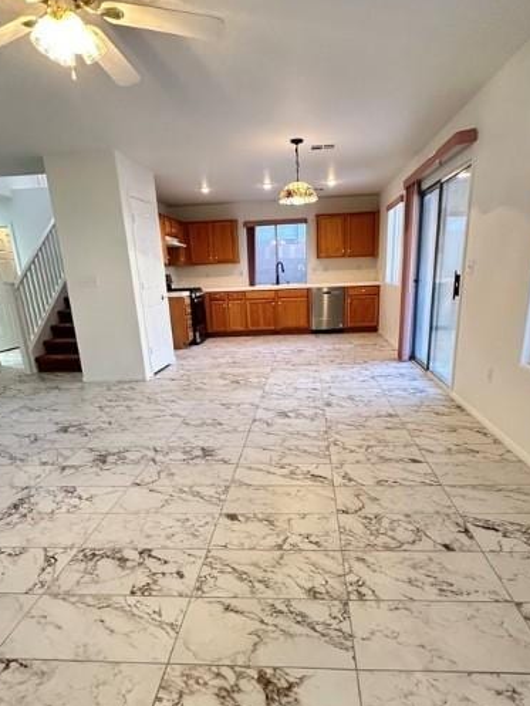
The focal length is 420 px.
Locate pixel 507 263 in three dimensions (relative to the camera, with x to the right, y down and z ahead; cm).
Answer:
(171, -59, 306)

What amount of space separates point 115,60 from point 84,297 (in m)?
3.43

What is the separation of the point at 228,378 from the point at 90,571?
3673 mm

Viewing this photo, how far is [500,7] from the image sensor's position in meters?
2.51

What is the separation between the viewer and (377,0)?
2.41m

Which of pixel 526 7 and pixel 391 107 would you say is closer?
pixel 526 7

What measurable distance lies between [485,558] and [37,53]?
3.63 meters

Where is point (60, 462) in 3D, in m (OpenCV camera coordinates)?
(-1.49, 0.83, 3.03)

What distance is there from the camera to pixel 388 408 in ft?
12.8

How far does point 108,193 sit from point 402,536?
15.5ft

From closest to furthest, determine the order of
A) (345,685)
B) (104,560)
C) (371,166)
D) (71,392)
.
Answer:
(345,685) < (104,560) < (71,392) < (371,166)

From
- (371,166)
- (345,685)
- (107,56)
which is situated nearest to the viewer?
(345,685)

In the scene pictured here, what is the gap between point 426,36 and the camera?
2786 mm

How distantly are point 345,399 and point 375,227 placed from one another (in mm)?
5182

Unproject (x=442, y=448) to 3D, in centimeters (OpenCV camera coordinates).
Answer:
(128, 71, 295)

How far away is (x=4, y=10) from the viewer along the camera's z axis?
2428mm

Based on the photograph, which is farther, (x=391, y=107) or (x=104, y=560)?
(x=391, y=107)

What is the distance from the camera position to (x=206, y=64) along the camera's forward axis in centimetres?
301

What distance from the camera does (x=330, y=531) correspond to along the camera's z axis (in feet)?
6.56

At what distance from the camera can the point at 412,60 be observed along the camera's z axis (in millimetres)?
3098

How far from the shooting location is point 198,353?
725 centimetres

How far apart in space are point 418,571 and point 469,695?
21.8 inches

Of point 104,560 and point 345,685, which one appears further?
point 104,560
